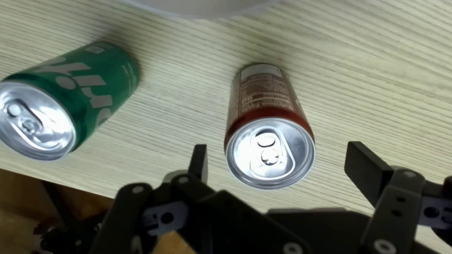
With y measured downward from the top of the image, whose center has the lower y number, the green can at pixel (61, 96) or the red can at pixel (269, 138)?
A) the green can
B) the red can
-> A
Along the camera's left-right direction, which way would the green can at pixel (61, 96) have to move to get farther from the red can at pixel (269, 138): left or right?
A) left
B) right
-> A
If the red can at pixel (269, 138) were turned to face toward the green can at pixel (61, 96), which way would it face in the image, right or left?
A) right
B) left
-> B
